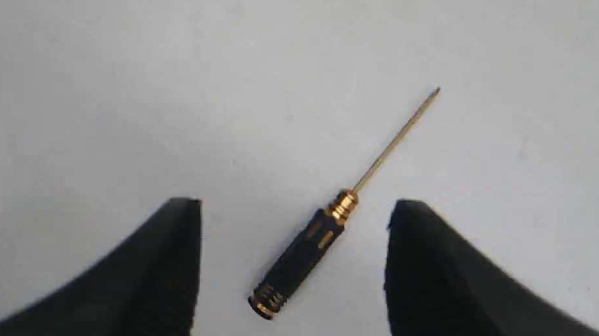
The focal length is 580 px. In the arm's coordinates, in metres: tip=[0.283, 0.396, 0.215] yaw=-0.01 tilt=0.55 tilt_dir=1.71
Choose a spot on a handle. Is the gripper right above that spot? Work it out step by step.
Handle: pixel (302, 259)
Spot straight below the gripper: (322, 223)
Gap right in the image ≈ -0.011 m
Gap up in the image ≈ -0.020 m
Image right, in the arm's axes = (cos(yaw), sin(yaw)) = (cos(-0.01), sin(-0.01)) = (1.000, -0.010)
Image up, in the arm's axes = (-sin(yaw), cos(yaw)) = (0.010, 1.000)
Move = gap right * image right + gap up * image up = -0.011 * (1.000, -0.010) + (-0.020) * (0.010, 1.000) = (-0.011, -0.020) m
Goal = tip + move = (0.283, 0.396) + (-0.011, -0.020) = (0.272, 0.376) m
Distance to move = sqrt((-0.011)^2 + (-0.020)^2) = 0.023 m
Lined up (within 0.02 m)? 0.023 >= 0.02, so no
